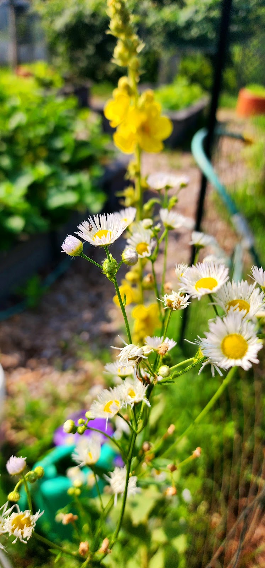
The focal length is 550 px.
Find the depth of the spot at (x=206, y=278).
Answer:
It's 20 cm away.
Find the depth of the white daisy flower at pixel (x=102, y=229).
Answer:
It's 19 cm away.
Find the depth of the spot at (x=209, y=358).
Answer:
It's 18 cm away.
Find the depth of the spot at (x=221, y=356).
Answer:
It's 18 cm away.
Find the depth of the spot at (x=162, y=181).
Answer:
It's 28 cm away.
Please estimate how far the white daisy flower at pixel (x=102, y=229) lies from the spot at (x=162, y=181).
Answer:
They're about 10 cm apart.
